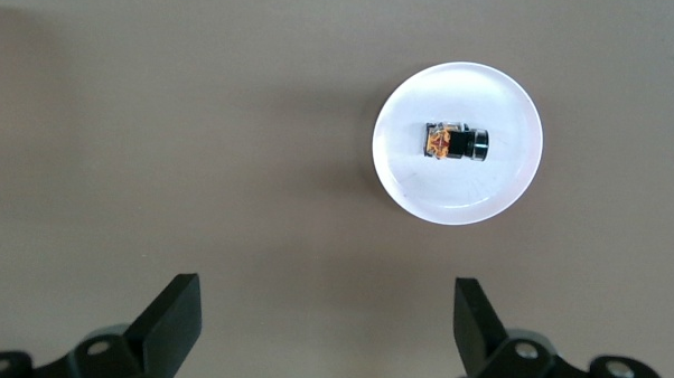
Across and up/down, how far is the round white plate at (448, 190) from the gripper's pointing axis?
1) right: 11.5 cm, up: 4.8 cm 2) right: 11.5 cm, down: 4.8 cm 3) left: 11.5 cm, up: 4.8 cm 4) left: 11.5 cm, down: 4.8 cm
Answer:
2) right: 11.5 cm, down: 4.8 cm
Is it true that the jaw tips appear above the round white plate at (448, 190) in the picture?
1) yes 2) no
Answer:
2) no
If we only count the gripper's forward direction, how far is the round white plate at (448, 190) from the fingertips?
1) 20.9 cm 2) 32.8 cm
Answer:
2) 32.8 cm
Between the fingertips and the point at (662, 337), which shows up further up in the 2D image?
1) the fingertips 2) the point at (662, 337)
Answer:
1) the fingertips
